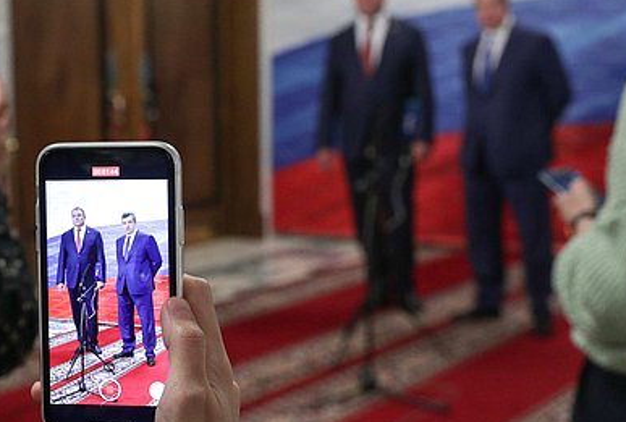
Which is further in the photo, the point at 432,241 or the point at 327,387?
the point at 432,241

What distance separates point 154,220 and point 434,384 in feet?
12.4

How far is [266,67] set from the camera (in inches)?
318

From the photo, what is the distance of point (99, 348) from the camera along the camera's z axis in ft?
2.57

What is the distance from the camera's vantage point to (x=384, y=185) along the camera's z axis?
552 centimetres

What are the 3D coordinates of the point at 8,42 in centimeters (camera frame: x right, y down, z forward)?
(-156, -86, 587)

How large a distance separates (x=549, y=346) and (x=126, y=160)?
14.6 feet

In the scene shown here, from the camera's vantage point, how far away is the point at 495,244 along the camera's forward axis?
5.59 metres

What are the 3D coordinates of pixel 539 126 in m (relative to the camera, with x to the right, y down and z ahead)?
(1.05, -0.39, 5.35)

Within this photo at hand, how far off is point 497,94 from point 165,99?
274cm

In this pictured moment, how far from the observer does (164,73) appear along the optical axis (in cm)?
737

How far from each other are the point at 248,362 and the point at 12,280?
3435 mm

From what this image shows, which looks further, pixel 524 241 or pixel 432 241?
pixel 432 241

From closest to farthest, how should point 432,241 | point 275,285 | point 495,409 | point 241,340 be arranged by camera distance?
point 495,409, point 241,340, point 275,285, point 432,241

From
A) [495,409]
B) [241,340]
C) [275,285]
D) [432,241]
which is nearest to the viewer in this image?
[495,409]

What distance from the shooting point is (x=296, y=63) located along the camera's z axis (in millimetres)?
7926

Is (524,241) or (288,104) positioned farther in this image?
(288,104)

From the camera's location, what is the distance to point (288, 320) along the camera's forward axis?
5.47 metres

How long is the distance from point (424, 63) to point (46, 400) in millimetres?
5135

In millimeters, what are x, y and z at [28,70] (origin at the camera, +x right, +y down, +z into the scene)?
(-1528, -755, 6158)

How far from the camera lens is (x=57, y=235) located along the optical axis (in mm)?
791

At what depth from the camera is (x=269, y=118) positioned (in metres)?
8.18

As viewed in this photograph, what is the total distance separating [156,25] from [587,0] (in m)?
2.73
